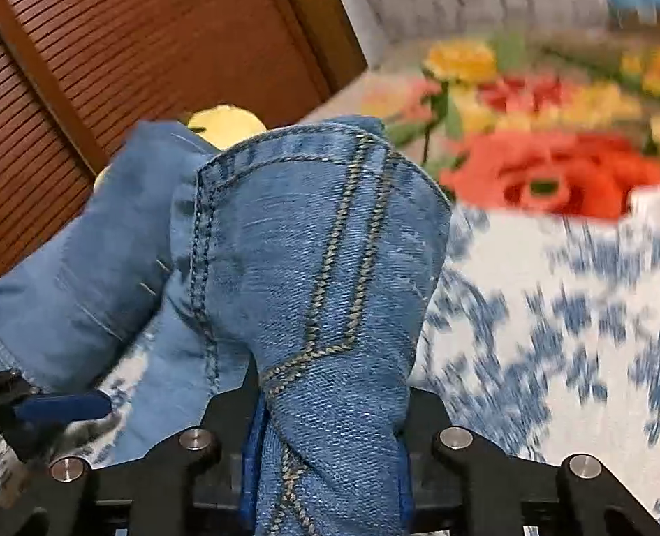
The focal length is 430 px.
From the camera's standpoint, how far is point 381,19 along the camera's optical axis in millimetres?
1893

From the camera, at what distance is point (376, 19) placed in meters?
1.911

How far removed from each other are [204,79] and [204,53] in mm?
61

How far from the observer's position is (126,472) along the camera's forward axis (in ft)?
0.243

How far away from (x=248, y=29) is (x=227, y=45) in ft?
0.269

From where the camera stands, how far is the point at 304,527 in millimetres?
77

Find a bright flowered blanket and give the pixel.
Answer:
[607, 142]

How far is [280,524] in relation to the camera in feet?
0.255

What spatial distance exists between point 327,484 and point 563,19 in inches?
76.06

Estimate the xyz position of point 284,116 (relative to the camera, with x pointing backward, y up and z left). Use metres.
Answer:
(-1.032, 0.365, 0.108)

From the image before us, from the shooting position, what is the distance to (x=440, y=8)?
5.540 feet

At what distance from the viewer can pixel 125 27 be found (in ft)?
2.288

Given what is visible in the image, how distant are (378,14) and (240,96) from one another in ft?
4.345

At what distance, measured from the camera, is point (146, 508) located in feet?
0.213

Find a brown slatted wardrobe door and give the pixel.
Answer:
[14,17]

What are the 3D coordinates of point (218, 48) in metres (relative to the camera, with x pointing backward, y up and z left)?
(-0.868, 0.477, 0.240)

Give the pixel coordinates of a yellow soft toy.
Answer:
(223, 121)
